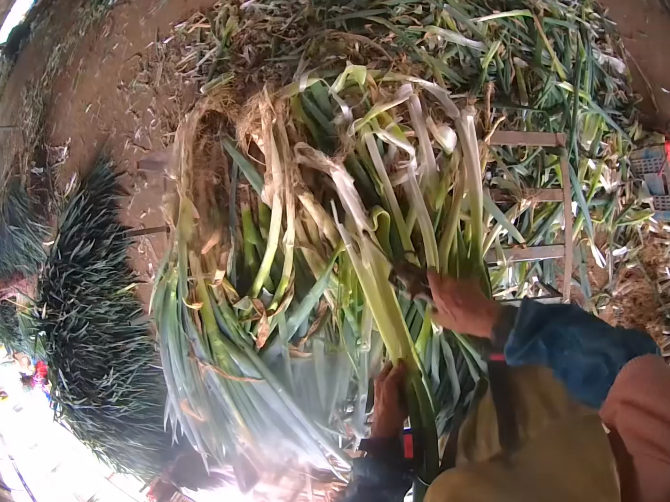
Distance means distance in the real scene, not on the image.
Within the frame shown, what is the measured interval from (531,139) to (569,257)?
38.3 cm

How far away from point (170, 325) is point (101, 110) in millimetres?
1881

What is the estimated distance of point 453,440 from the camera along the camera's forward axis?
405 millimetres

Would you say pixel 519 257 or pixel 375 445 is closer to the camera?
pixel 375 445

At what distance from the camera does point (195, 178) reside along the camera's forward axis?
0.556m

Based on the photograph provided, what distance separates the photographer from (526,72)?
731 mm

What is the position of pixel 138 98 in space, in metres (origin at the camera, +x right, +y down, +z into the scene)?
(-1.187, -0.948, 1.271)

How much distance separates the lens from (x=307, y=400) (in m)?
0.645

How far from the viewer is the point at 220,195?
0.600 meters

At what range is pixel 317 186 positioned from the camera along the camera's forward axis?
63.1 centimetres

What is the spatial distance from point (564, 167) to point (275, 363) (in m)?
0.956

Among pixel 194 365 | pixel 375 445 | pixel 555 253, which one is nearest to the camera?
pixel 375 445

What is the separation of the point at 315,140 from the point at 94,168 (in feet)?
5.733

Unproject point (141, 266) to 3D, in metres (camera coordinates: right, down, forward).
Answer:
(-1.112, 0.075, 1.393)

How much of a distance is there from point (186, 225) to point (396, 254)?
1.417 feet

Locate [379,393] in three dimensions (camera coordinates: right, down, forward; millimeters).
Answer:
(72, 226, 418)

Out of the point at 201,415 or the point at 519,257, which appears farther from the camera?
the point at 519,257

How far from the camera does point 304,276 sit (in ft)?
1.955

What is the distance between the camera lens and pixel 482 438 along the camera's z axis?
338 millimetres

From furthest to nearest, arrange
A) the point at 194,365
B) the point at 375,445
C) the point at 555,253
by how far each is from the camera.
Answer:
the point at 555,253 → the point at 194,365 → the point at 375,445

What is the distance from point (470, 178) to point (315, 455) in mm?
779

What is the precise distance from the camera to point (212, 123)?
0.588 m

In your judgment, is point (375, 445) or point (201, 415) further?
point (201, 415)
